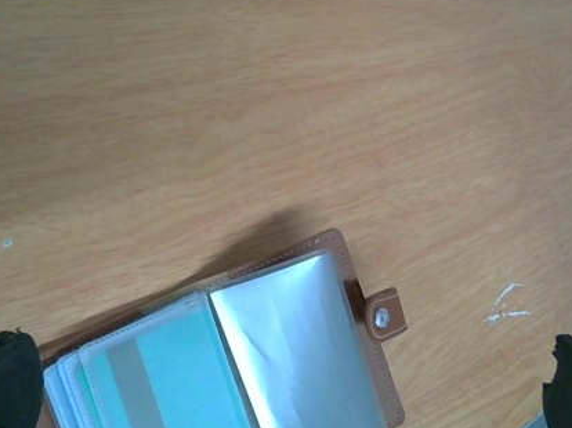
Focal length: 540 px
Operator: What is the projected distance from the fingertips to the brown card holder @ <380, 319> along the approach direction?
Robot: Estimated 12.3 centimeters.
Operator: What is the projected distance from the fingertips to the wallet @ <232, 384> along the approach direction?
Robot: Estimated 10.2 centimeters.
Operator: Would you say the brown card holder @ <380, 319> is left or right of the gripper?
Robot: For the brown card holder @ <380, 319>, it's right.
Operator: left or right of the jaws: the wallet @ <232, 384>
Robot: Left, no doubt.
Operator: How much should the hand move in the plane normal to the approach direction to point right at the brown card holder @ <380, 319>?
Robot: You'd move 4.0 centimeters to the right and 9.6 centimeters down.
